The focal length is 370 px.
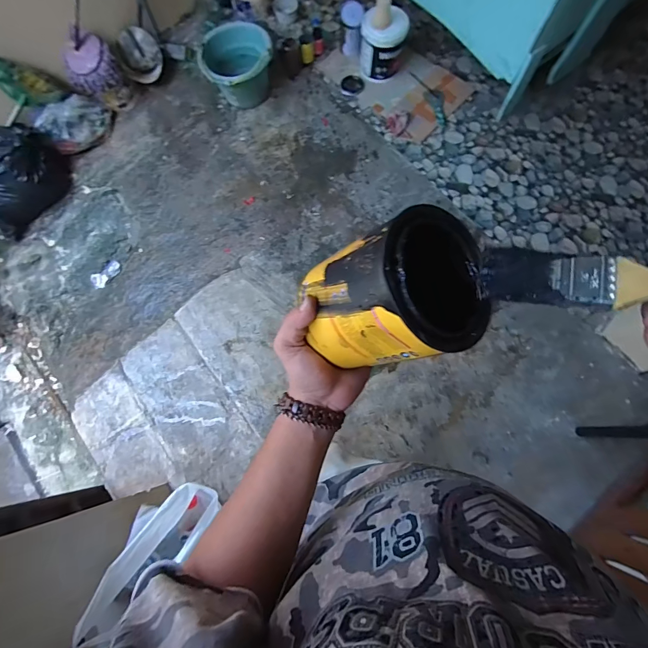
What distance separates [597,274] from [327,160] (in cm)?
144.0

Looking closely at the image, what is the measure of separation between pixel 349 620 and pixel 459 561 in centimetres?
8.9

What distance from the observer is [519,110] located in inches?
60.33

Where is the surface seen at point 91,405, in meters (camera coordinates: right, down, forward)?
(-0.899, 0.313, 1.421)

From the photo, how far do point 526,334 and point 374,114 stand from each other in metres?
1.076

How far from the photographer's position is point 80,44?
140.7 cm

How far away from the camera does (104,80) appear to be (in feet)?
4.784

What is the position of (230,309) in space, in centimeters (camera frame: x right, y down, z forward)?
(-36.0, -5.7, 141.7)

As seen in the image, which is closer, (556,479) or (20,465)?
(556,479)

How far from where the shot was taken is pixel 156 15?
1.644 m

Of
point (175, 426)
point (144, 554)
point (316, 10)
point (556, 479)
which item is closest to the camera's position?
point (144, 554)

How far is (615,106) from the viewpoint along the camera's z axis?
153.7 cm

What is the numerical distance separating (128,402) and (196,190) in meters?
0.904

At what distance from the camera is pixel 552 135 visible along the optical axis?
1.510 meters

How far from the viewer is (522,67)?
1.313m

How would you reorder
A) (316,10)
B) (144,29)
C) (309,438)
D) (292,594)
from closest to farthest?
(292,594), (309,438), (144,29), (316,10)

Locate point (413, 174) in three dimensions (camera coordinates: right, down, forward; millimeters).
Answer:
(359, -601, 1476)

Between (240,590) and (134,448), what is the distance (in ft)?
4.370

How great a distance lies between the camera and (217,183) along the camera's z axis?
5.038ft

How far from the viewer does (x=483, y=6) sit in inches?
50.90

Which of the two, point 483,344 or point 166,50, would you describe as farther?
point 166,50

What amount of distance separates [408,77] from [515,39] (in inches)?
17.18

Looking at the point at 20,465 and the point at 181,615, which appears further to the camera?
the point at 20,465
